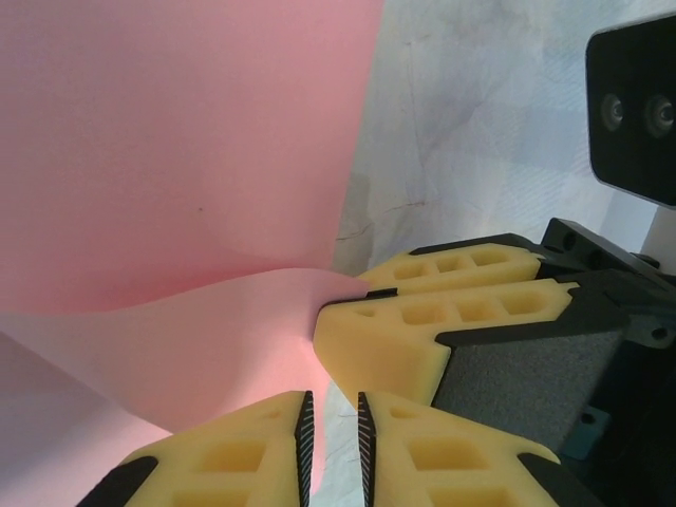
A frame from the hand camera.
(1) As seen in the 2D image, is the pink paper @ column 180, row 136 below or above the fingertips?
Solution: above
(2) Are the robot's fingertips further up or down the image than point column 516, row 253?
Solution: down
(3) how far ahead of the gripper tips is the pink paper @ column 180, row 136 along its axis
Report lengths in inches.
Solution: 0.6 in
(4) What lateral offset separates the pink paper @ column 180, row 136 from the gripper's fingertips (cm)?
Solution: left 3.1 cm
